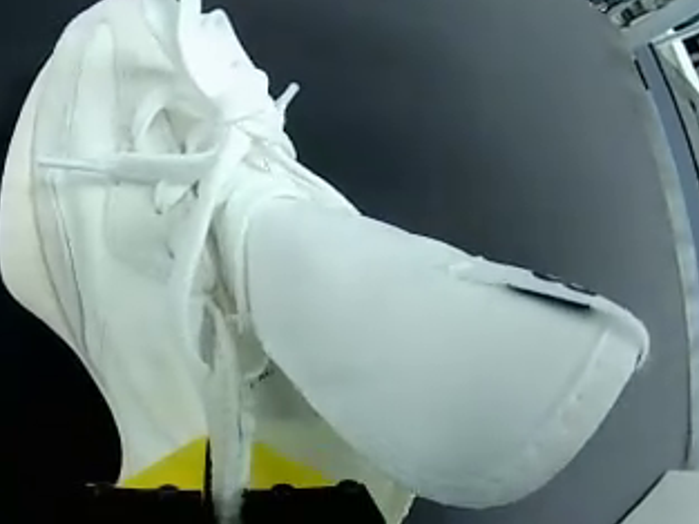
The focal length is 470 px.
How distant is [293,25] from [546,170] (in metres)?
0.25

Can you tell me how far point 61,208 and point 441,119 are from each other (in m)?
0.26

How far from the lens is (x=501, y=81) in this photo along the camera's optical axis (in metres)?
0.38

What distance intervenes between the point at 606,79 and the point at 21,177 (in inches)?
26.72

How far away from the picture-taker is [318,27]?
280 millimetres

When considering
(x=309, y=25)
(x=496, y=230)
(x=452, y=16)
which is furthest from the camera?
(x=452, y=16)

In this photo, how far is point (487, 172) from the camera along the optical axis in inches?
13.19

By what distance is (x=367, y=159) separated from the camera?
27.4cm

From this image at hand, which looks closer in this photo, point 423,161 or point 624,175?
point 423,161

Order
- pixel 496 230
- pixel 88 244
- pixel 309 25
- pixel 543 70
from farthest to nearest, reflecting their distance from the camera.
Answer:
1. pixel 543 70
2. pixel 496 230
3. pixel 309 25
4. pixel 88 244

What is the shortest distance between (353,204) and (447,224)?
2.84 inches

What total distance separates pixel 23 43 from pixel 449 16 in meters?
0.33

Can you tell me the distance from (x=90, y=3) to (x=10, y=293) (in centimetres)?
16.5

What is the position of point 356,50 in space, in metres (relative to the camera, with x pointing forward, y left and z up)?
(0.293, -0.010, 0.139)

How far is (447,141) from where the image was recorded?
0.32 meters

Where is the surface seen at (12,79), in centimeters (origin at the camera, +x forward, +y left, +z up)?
(17.2, 15.7, 9.2)

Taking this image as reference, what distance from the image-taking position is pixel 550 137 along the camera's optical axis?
406 mm

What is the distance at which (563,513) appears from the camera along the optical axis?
325 mm

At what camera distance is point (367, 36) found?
0.990ft

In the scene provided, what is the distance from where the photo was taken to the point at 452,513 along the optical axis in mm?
260

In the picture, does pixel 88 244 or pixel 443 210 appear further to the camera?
pixel 443 210

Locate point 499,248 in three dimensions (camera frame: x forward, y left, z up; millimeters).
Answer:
(322, -107, 9)
